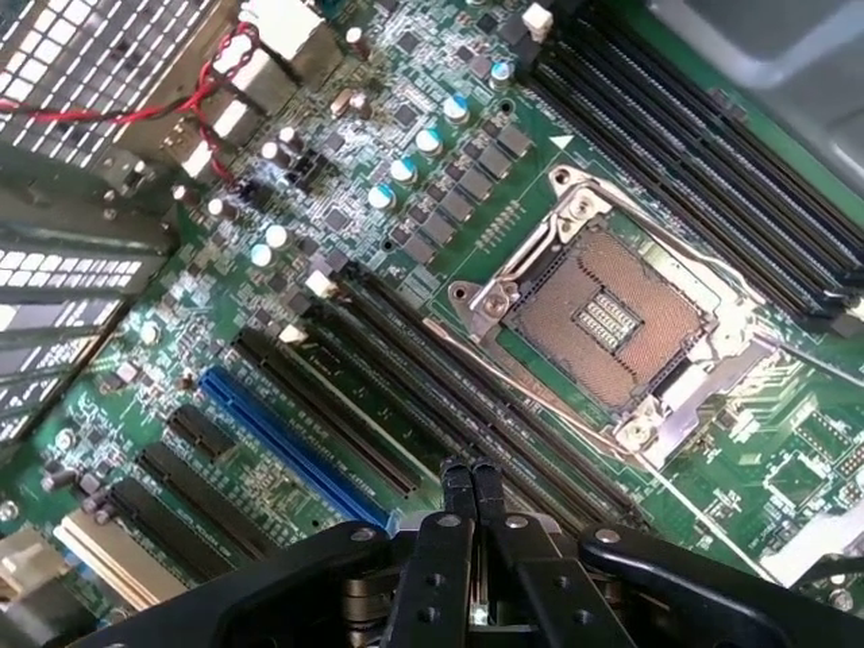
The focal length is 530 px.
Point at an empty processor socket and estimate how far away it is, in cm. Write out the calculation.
Position in the image: (614, 317)
Endpoints: (545, 267), (669, 372)
Span in pixels = √((669 - 545)² + (372 - 267)²) = 162 px
Actual span ≈ 5.9 cm
Distance from the camera = focal length × actual span / span in pixels = 530 × 5.9 / 162 = 19.3 cm
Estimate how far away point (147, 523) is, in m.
0.21
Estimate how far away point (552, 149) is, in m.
0.20
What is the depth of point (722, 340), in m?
0.19
